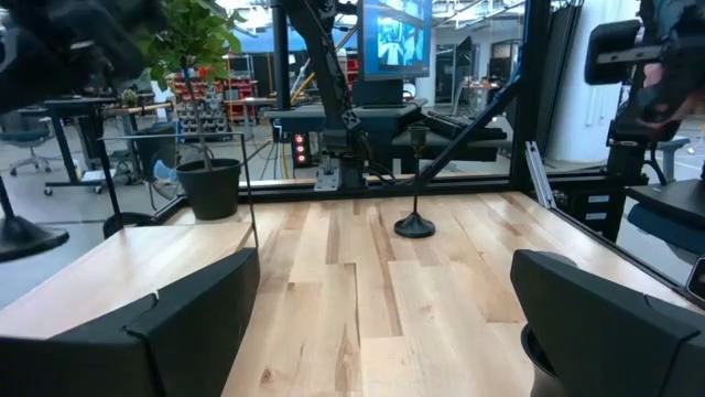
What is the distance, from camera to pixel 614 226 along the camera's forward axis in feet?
2.340

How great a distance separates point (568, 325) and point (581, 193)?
2.367 feet

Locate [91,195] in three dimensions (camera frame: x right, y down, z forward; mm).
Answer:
(-2029, -45, 2718)

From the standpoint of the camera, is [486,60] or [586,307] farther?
[486,60]

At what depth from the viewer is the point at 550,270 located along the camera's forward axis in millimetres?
89

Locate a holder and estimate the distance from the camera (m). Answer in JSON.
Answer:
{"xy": [416, 221], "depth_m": 0.558}

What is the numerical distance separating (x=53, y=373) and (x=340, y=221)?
552mm

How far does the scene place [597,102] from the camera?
2.908m

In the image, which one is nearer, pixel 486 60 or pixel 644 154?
pixel 644 154

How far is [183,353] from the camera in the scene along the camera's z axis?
68mm

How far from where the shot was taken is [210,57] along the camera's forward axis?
542mm

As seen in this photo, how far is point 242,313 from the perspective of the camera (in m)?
0.094

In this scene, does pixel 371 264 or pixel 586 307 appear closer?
pixel 586 307

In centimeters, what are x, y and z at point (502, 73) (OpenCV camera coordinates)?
(135.2, -117.6, 325.5)

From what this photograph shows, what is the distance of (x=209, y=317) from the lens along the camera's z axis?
7.7 cm

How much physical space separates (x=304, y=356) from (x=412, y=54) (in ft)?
3.363

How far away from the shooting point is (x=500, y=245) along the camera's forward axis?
495mm

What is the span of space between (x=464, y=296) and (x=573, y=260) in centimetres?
16.7
